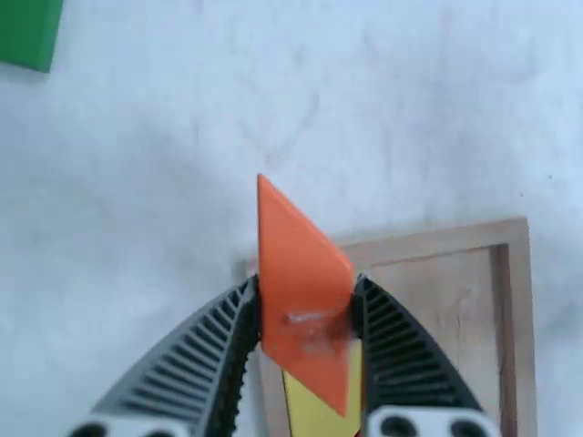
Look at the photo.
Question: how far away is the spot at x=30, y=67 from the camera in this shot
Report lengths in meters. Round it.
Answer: 0.15 meters.

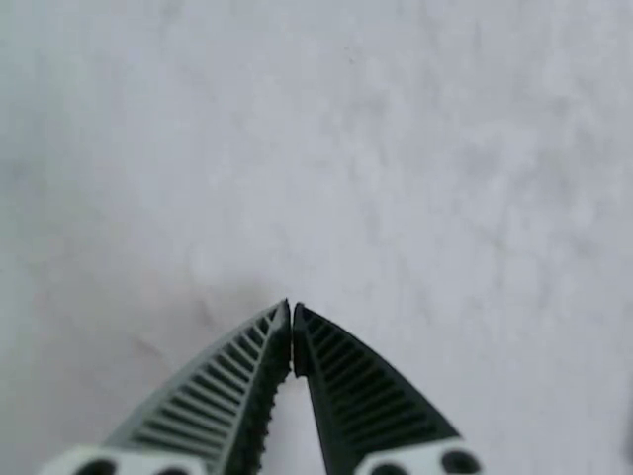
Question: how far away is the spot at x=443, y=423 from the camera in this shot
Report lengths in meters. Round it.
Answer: 0.09 meters.

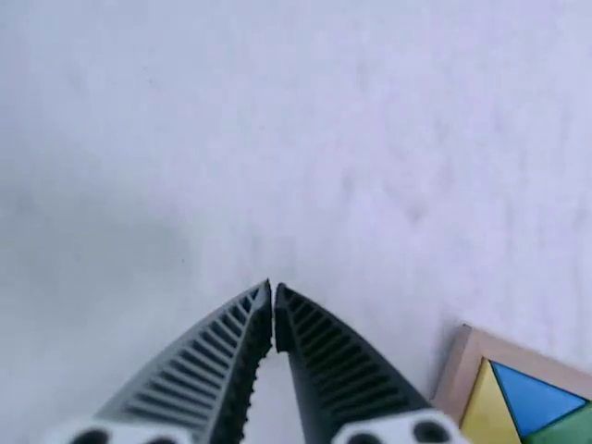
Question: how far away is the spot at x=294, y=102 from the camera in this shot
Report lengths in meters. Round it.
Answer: 0.18 meters.

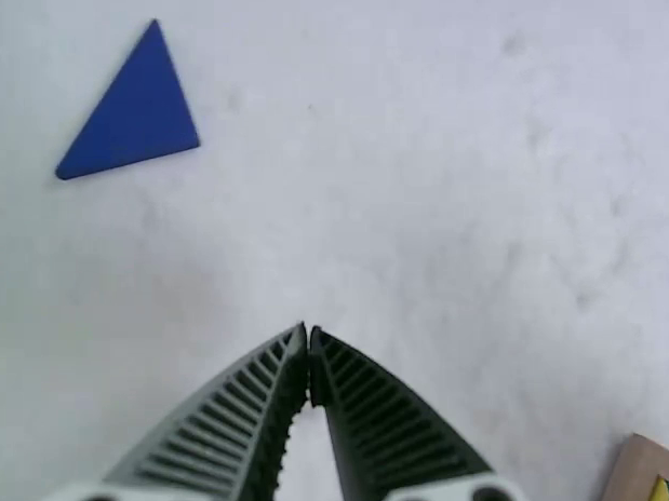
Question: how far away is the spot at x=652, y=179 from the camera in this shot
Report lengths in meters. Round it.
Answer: 0.20 meters.

